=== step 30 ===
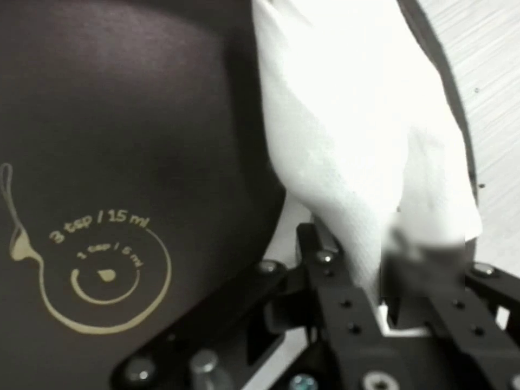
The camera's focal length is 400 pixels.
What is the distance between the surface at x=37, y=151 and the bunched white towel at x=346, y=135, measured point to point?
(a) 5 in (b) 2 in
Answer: a
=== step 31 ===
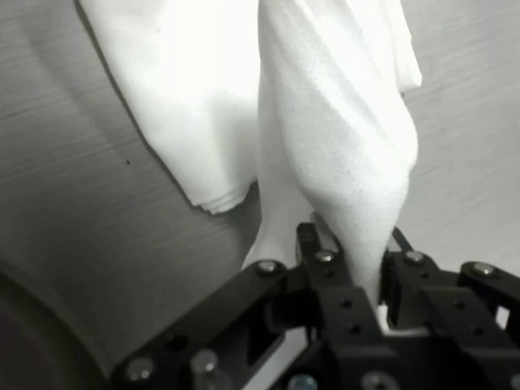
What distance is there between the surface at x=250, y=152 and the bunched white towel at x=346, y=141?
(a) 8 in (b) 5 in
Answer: b
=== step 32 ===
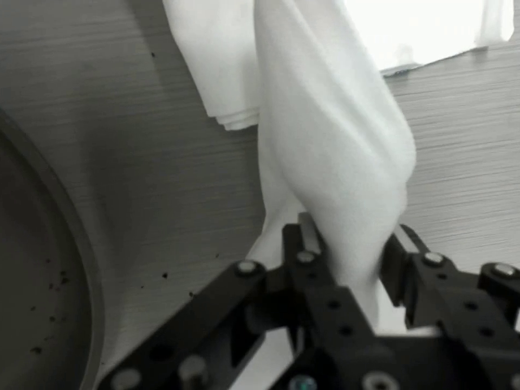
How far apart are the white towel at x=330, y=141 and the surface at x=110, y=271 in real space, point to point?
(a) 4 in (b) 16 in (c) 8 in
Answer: c
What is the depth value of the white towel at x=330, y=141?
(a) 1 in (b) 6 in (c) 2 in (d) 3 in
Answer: b
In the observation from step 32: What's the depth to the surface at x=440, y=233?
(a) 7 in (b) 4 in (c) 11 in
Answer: c
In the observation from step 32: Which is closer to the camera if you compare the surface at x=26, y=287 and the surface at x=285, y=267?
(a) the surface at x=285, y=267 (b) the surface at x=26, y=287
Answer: a
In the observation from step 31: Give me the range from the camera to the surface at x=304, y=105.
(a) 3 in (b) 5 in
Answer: b
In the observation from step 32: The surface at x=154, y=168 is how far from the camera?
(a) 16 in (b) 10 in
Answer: b
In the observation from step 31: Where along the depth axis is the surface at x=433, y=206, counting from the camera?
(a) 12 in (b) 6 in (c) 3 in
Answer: a
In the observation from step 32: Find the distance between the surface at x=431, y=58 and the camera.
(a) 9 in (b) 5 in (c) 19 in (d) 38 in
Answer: a
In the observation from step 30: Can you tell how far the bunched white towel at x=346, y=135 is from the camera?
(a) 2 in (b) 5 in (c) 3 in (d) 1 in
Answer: b
